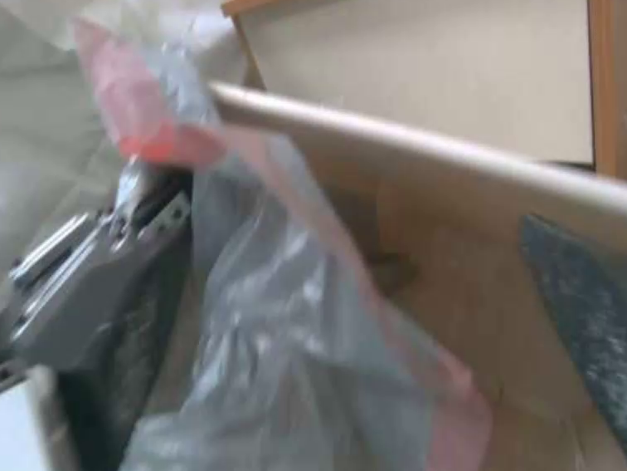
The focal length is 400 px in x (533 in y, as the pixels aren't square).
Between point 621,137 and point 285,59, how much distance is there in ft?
1.102

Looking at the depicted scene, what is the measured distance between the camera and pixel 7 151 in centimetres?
37.5

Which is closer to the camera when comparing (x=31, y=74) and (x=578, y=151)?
(x=578, y=151)

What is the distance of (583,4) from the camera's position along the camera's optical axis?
254 millimetres

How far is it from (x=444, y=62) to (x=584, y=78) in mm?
105

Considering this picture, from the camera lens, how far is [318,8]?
400mm

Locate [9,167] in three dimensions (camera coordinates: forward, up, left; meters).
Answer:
(0.377, 0.048, 0.286)

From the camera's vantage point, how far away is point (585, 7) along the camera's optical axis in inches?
10.00

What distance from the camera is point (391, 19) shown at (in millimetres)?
353

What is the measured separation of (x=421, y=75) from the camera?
1.192 feet

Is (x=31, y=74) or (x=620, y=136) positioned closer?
(x=620, y=136)

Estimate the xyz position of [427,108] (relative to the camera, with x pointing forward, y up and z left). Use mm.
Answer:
(379, 90, -108)

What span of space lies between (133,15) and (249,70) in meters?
0.162

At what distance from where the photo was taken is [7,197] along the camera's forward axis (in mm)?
379

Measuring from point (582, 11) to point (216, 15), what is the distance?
0.442 meters

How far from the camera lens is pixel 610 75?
26.8cm

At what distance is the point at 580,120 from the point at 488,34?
8.3cm

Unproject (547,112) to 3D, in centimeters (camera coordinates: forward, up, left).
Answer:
(30.6, 7.1, -18.2)

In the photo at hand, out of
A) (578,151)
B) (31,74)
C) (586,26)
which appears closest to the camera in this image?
(586,26)

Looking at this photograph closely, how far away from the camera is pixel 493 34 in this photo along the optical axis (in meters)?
0.302

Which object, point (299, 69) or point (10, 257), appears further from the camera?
point (299, 69)

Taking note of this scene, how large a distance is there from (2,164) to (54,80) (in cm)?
7.5

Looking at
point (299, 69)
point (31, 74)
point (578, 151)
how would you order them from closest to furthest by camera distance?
point (578, 151)
point (31, 74)
point (299, 69)
